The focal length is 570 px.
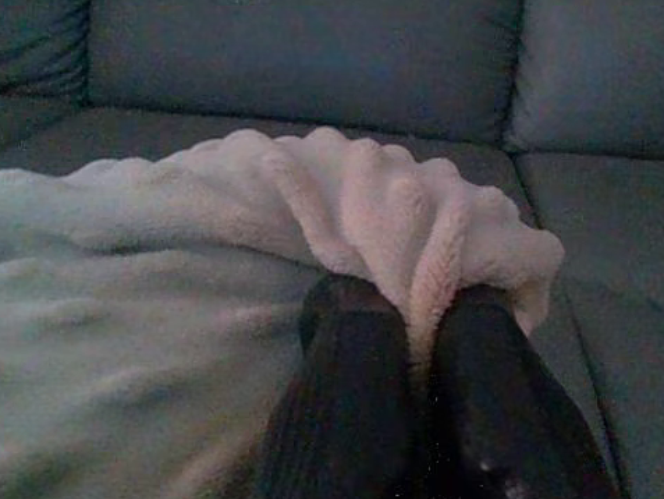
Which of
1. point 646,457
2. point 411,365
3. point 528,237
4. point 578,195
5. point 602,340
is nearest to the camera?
point 411,365

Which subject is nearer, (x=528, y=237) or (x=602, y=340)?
(x=528, y=237)

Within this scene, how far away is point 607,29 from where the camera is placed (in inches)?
23.97

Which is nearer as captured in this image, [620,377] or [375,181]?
[375,181]

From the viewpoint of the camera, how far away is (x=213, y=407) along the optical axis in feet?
0.299

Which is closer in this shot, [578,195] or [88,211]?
[88,211]

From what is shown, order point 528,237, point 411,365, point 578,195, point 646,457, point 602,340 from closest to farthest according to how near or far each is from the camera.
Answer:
point 411,365
point 528,237
point 646,457
point 602,340
point 578,195

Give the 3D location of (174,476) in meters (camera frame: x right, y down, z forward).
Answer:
(-0.023, 0.033, 0.084)

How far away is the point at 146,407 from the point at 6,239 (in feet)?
0.149

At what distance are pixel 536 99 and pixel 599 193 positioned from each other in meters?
0.181

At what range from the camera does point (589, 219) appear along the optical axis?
1.555 feet

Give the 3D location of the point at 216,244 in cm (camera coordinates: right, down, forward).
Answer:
(-2.0, -0.1, 10.3)

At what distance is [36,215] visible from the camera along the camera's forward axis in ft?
0.352

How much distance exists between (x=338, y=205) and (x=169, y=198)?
31mm

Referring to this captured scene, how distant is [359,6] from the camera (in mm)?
650

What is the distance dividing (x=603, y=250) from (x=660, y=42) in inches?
12.39

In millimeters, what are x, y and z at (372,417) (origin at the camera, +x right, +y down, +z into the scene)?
(4, 18, 61)

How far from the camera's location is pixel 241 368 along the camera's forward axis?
9.6 centimetres

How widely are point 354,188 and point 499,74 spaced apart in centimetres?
62.0

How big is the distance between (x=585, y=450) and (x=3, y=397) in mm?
80

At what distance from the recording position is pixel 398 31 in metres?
0.652

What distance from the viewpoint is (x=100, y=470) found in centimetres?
8.1

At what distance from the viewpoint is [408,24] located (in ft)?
2.132
